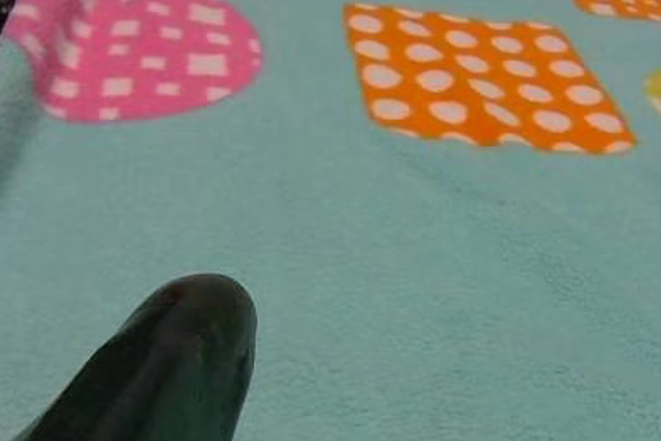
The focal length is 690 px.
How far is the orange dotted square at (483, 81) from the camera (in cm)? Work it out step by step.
Real size ≈ 13.6 cm
Opposite edges: (358, 67), (607, 95)
Size in the image = √((607 - 358)² + (95 - 67)²) = 251 px
Depth = focal length × real size / size in the image = 690 × 13.6 / 251 = 37.4 cm
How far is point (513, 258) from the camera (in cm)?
26.4
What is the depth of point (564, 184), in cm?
30.7
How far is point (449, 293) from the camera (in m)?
0.244
